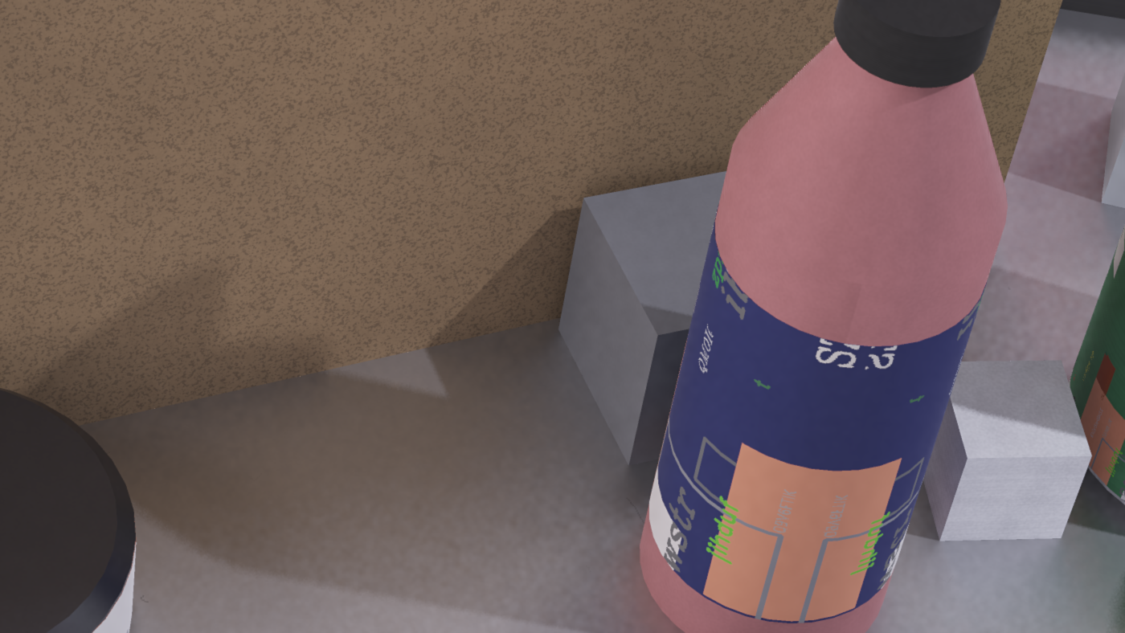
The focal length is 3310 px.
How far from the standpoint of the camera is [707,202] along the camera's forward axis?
77.0 centimetres

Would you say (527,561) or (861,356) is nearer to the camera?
(861,356)

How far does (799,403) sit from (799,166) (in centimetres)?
5.5

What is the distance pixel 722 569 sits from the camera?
0.718 meters

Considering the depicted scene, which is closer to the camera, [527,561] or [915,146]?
[915,146]

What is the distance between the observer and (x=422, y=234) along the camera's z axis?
0.757 metres

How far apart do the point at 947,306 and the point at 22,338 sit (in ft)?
0.681

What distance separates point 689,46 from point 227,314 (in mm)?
121

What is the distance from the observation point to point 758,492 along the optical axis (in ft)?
2.287

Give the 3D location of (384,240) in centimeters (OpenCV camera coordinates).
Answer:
(-4.1, -1.7, 75.4)

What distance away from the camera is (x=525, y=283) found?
786mm

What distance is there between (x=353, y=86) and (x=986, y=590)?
0.615 ft

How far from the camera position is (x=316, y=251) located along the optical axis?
2.450ft

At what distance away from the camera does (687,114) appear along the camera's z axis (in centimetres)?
76.5

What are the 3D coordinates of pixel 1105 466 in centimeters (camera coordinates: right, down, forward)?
(12.8, 3.5, 77.7)

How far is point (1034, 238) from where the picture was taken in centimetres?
84.2

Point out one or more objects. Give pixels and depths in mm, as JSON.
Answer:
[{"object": "bottle", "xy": [828, 328], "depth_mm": 658}]
